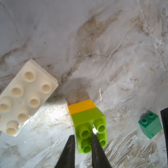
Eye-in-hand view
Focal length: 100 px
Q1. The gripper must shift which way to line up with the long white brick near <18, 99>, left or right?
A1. Left

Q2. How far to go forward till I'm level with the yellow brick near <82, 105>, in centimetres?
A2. 2.9 cm

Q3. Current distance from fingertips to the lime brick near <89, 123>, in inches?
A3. 0.7 in

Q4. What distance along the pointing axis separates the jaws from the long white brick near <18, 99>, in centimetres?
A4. 0.7 cm

